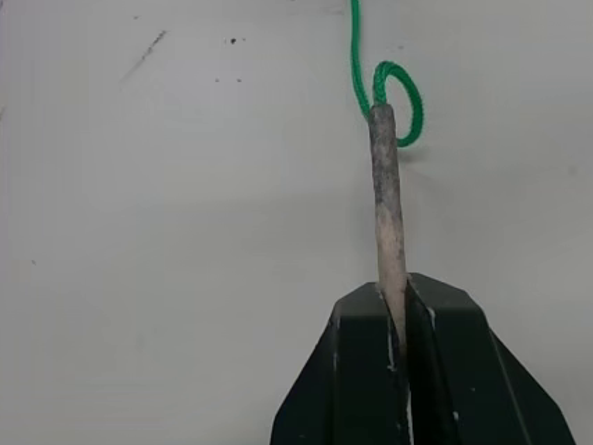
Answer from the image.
1. How far away from the viewer does pixel (340, 106) sit? Tell me briefly.
Roughly 0.15 metres from the viewpoint.
2. Need the closer of pixel (540, 442) and pixel (165, 36) to the camera. Tell me briefly.
Pixel (540, 442), it seems.
3. Which one is less deep in the scene, pixel (170, 342) or pixel (175, 91)? Tell me briefly.
Should be pixel (170, 342).
4. Give me the range from the camera to pixel (458, 163). Tell me briefly.
Roughly 0.14 metres.
5. How far is pixel (433, 162) from where the picture was taken? Tell me briefly.
Estimated at 0.14 metres.
6. I want to know how far pixel (458, 163) is from pixel (340, 106). Tell me briefly.
Roughly 0.04 metres.
